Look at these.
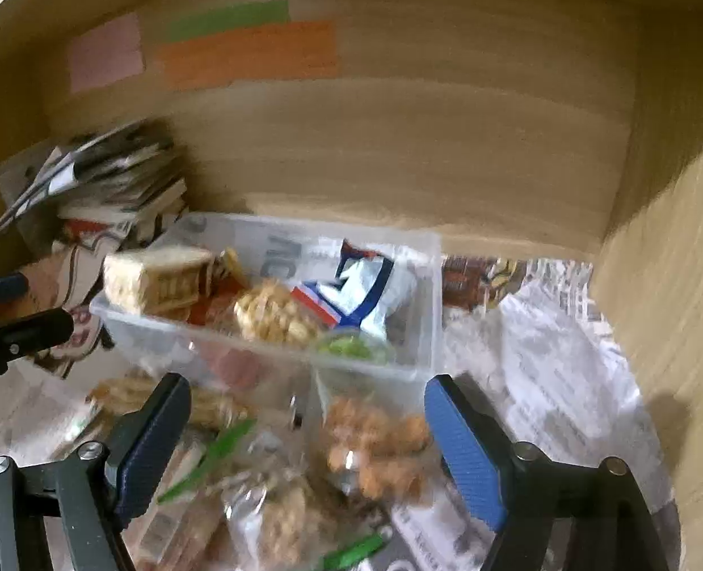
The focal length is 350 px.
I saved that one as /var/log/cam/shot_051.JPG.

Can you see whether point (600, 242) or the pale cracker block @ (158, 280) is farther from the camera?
point (600, 242)
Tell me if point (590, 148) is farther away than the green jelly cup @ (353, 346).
yes
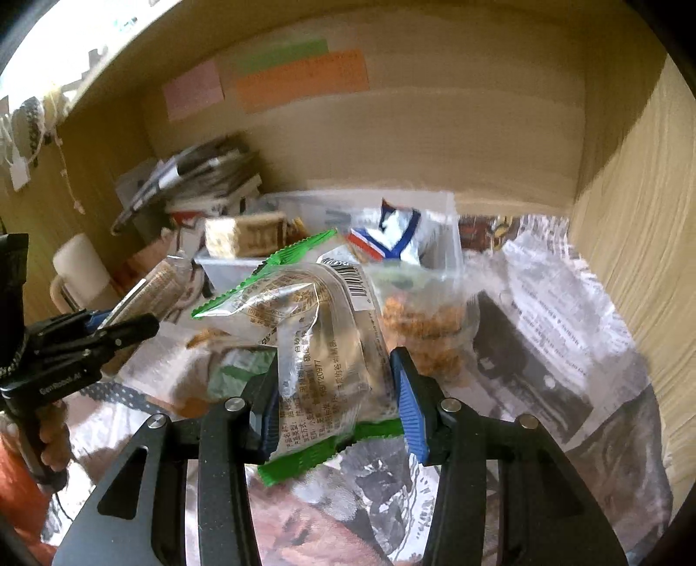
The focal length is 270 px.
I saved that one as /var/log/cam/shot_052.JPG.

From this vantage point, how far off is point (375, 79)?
roughly 10.7 in
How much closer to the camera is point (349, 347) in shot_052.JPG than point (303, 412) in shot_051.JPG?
5.0 in
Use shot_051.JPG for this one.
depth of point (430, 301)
roughly 9.3 in
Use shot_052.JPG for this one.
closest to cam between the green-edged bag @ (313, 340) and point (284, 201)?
the green-edged bag @ (313, 340)
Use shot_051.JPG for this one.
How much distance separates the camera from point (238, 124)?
roughly 13.4 in
